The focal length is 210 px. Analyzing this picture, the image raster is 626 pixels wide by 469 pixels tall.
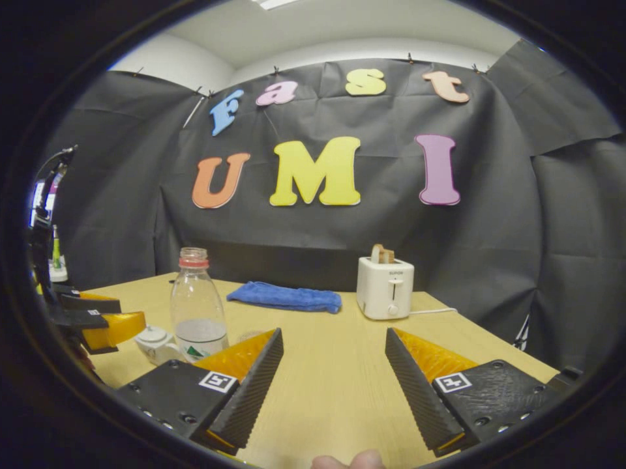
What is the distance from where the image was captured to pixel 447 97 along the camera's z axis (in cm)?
62.2

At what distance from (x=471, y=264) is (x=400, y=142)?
57.9cm

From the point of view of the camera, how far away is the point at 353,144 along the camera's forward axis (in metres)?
0.754

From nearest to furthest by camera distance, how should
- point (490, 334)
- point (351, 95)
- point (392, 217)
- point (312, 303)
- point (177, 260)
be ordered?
1. point (490, 334)
2. point (312, 303)
3. point (392, 217)
4. point (351, 95)
5. point (177, 260)

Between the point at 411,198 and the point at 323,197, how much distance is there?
1.046 ft

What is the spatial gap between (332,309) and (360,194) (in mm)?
451

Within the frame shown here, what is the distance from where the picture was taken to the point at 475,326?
1.142 ft

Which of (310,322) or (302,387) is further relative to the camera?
(310,322)

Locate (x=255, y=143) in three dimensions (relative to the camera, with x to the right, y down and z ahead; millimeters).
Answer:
(-293, -507, 922)

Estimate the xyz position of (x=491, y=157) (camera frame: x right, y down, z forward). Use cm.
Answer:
(67.5, -34.9, 53.2)

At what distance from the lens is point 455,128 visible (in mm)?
596

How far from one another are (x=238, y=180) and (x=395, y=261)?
30.76 inches

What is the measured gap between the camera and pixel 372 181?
2.336ft

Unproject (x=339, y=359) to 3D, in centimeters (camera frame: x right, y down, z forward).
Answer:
(4.0, 25.3, 31.1)

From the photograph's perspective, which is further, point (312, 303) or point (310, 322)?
point (312, 303)

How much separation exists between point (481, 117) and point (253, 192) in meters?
1.094

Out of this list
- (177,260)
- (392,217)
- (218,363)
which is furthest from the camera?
(177,260)

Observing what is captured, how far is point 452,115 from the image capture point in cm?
60.4

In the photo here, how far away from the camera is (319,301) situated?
1.913 feet

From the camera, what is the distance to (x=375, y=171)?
710 mm

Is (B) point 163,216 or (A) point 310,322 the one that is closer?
(A) point 310,322

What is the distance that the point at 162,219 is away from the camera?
3.406 ft

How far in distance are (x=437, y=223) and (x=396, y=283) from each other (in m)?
0.339
